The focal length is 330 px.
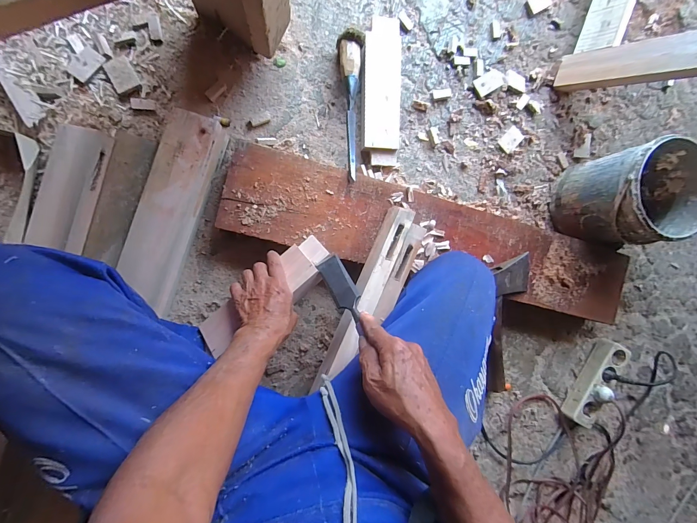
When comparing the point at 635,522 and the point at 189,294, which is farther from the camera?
the point at 635,522

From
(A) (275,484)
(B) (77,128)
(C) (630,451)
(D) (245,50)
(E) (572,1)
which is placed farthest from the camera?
(C) (630,451)

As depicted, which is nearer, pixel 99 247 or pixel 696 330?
pixel 99 247

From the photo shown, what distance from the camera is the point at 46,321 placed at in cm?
29.6

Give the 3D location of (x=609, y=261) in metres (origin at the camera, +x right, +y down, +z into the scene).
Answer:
(0.552, 0.001, 0.689)

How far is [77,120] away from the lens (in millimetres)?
512

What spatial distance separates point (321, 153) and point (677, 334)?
968 millimetres

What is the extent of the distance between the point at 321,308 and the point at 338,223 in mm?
178

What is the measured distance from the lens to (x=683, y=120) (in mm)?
776

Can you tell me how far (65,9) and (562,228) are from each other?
0.88 metres

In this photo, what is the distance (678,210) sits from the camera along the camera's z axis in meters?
0.62

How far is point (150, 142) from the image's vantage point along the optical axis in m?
0.52

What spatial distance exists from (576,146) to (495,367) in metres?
0.53

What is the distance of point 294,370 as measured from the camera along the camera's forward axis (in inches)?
25.14

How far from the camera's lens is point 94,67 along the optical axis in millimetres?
521

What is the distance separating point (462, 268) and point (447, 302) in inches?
2.64

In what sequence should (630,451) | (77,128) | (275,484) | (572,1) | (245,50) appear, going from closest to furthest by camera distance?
(275,484) → (77,128) → (245,50) → (572,1) → (630,451)

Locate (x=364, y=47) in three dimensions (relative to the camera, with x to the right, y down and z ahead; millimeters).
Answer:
(29, -395, 602)

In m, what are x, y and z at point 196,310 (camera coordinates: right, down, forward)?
(-0.278, 0.089, 0.595)

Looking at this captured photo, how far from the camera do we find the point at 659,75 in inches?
23.58

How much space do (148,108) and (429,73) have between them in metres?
0.53

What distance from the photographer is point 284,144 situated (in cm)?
60.6

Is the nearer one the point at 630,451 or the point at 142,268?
the point at 142,268
